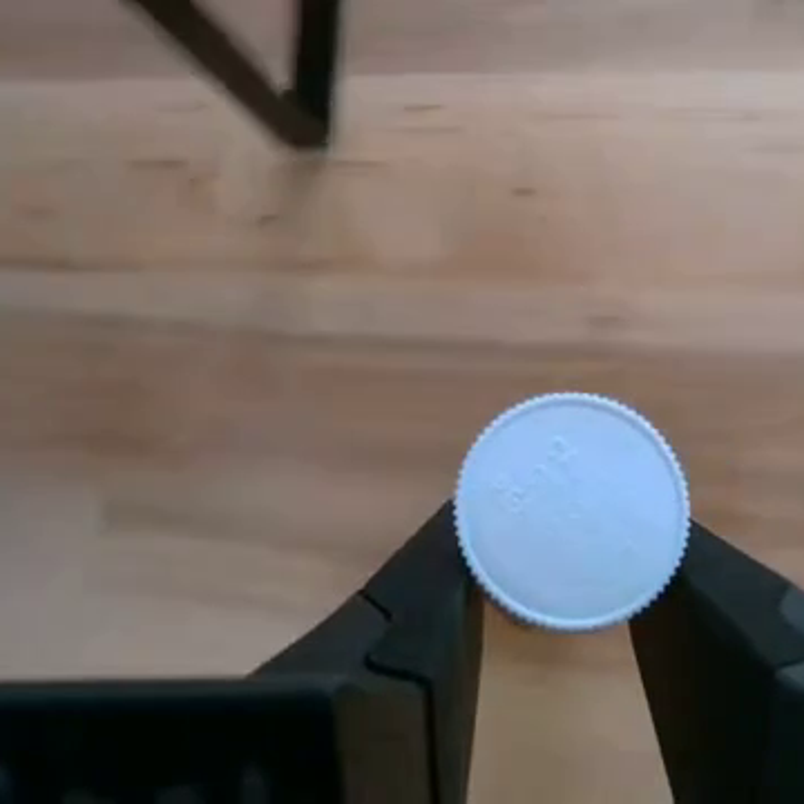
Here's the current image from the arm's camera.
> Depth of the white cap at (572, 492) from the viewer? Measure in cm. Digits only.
7.9
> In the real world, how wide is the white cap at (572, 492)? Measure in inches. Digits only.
1.0
